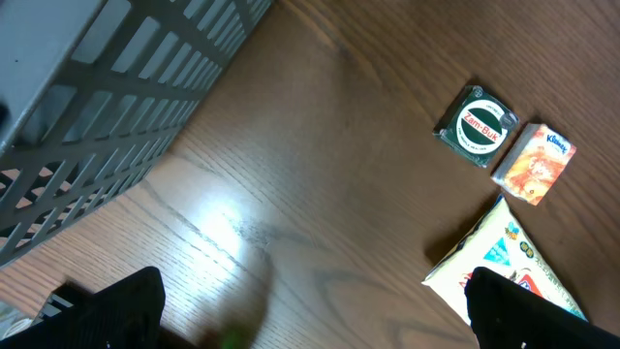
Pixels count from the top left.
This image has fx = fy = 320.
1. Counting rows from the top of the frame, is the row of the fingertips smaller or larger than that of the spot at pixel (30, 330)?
smaller
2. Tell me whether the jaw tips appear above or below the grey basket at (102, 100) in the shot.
below
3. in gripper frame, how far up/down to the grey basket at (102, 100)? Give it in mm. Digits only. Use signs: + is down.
-41
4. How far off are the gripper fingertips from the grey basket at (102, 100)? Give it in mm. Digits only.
124
